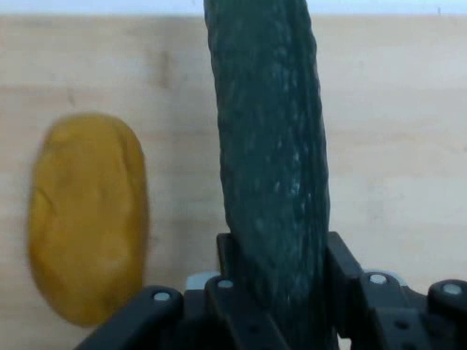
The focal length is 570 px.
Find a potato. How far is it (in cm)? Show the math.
Location: (86, 215)
Opposite edges: (82, 327), (94, 113)
Size in the image = √((94 - 82)² + (327 - 113)²) = 214 px
Real size ≈ 9.2 cm
Distance from the camera = focal length × real size / size in the image = 570 × 9.2 / 214 = 24.5 cm
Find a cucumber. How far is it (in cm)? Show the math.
Location: (267, 164)
Opposite edges: (220, 167), (326, 156)
Size in the image = √((326 - 220)² + (167 - 156)²) = 107 px
Real size ≈ 3.2 cm
Distance from the camera = focal length × real size / size in the image = 570 × 3.2 / 107 = 17.0 cm
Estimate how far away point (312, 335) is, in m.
0.17
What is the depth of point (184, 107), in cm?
29.9
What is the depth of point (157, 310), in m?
0.14
